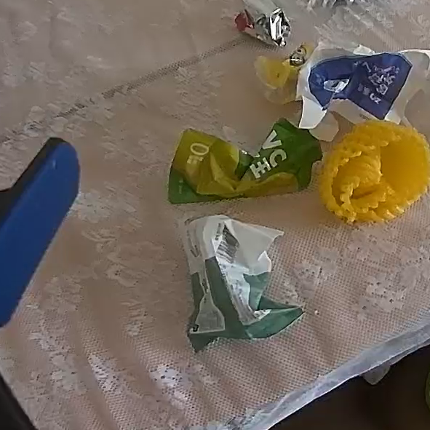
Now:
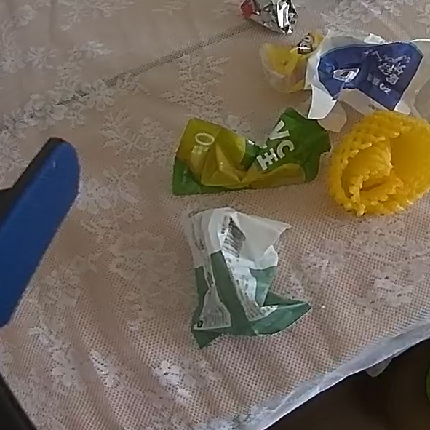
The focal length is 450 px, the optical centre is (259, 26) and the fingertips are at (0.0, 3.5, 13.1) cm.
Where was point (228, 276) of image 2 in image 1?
[222, 282]
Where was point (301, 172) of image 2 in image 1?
[294, 180]
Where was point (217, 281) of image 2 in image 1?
[211, 286]
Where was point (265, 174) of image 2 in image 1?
[259, 183]
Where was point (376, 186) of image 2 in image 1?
[367, 194]
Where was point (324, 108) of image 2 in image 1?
[315, 118]
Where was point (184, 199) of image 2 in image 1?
[180, 208]
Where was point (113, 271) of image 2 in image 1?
[112, 278]
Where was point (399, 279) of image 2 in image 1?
[391, 284]
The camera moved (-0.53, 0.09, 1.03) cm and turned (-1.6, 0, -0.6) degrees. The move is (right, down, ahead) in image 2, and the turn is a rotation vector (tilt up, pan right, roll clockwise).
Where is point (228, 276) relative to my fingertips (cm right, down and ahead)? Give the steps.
Match in image 1: (222, 282)
Lens distortion: too large to triangulate
Estimated depth ≈ 24.2 cm
Right of the camera ≈ -1.9 cm
Down from the camera ≈ 15.2 cm
Offset = (right, down, depth) - fingertips = (-1.9, 15.2, 24.2) - (0.0, 3.5, 13.1) = (-1.9, 11.7, 11.1) cm
Would closing now pinch that exact spot? no
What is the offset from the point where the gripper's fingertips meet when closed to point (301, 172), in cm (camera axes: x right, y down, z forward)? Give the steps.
Match in image 1: (294, 180)
Lens distortion: small
With the camera's turn undone = (294, 180) rotated by (1.6, 0, 0.6) degrees = (292, 166)
Parallax in x = 292 - 301 = -9 px, too small to triangulate
Estimated depth ≈ 32.6 cm
Right of the camera ≈ 3.2 cm
Down from the camera ≈ 11.0 cm
Offset = (right, down, depth) - fingertips = (3.2, 11.0, 32.6) - (0.0, 3.5, 13.1) = (3.2, 7.5, 19.5) cm
Would closing now pinch that exact spot? no
